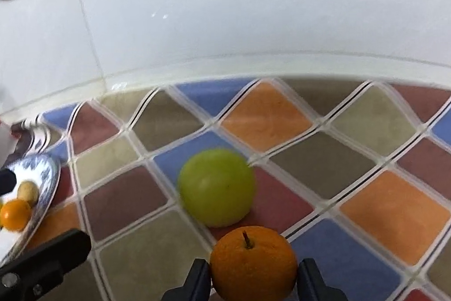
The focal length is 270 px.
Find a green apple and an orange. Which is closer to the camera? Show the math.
Green apple: pixel (216, 182), depth ≈ 15.7 cm
Orange: pixel (253, 262), depth ≈ 10.6 cm
Depths: 10.6 < 15.7
Answer: orange
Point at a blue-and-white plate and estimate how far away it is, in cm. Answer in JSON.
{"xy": [40, 168], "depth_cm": 24.8}
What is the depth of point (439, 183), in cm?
19.0
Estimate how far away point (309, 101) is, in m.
0.250
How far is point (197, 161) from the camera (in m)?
0.164
